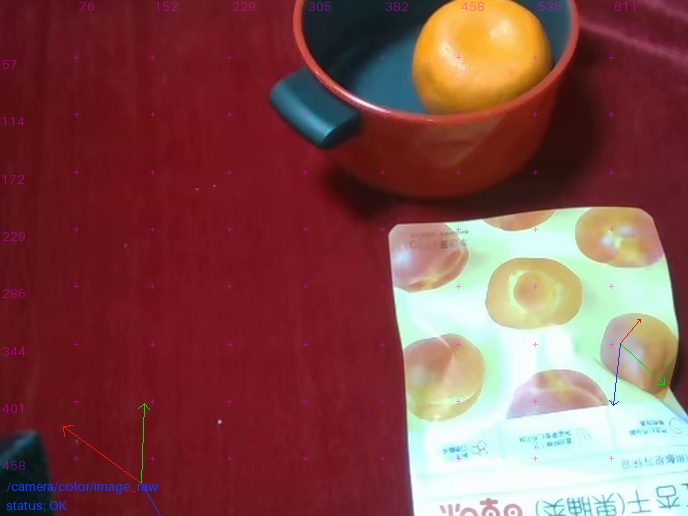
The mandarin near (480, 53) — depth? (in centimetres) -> About 42.3 centimetres
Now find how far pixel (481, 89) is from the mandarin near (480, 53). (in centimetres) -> About 1.9 centimetres
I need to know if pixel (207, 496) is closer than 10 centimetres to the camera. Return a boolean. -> False
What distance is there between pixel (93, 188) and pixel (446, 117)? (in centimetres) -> About 20.2 centimetres
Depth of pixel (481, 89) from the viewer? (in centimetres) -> About 41.9 centimetres
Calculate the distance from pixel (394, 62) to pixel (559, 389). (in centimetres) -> About 23.4 centimetres
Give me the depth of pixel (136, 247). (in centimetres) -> About 43.5 centimetres
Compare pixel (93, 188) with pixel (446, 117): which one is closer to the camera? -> Pixel (446, 117)
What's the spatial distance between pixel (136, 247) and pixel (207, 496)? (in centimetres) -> About 14.1 centimetres
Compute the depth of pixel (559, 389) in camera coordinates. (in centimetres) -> About 35.9 centimetres
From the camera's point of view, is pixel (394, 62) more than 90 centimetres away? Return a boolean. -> False
